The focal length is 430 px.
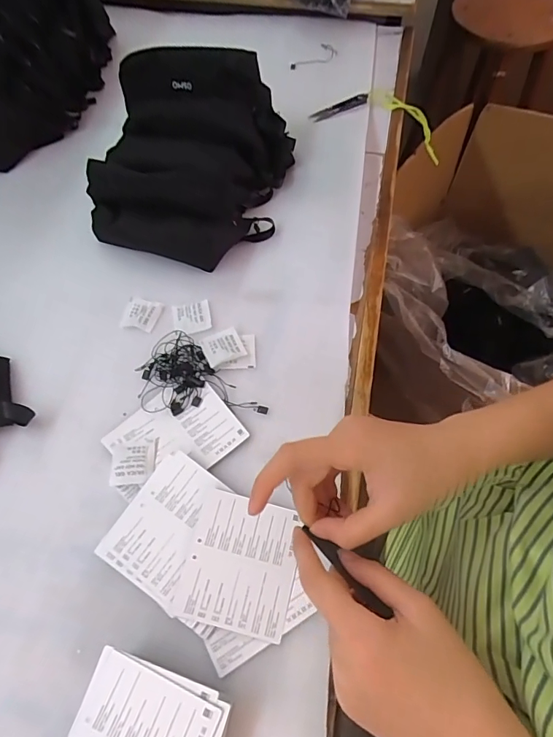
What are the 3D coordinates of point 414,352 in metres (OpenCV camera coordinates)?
(0.224, -0.027, 0.705)

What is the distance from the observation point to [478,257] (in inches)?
41.96

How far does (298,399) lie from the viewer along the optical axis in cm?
44.2

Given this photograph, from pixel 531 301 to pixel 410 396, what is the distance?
569mm

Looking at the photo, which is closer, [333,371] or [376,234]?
[333,371]

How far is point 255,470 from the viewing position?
1.326 feet

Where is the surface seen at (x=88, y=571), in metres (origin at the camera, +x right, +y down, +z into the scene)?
(-0.159, 0.172, 0.369)

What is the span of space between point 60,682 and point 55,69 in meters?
0.735

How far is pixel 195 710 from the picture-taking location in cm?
29.9

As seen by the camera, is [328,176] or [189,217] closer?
[189,217]

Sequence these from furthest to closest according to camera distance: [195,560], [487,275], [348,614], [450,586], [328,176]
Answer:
1. [487,275]
2. [328,176]
3. [195,560]
4. [450,586]
5. [348,614]

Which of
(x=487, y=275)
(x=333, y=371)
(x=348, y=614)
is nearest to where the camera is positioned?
(x=348, y=614)

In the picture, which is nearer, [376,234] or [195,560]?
[195,560]

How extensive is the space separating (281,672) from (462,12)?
144.9 centimetres

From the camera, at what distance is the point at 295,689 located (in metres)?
0.326

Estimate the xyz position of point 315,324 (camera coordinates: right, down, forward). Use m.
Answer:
(0.043, -0.049, 0.482)

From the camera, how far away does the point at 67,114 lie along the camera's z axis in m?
0.640

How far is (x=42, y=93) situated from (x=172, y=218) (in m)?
0.308

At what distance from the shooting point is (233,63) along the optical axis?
496 millimetres

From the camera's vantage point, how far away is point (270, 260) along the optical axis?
20.62 inches

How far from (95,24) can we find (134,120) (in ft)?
0.990

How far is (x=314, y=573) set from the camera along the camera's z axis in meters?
0.254

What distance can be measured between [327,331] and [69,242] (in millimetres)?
341
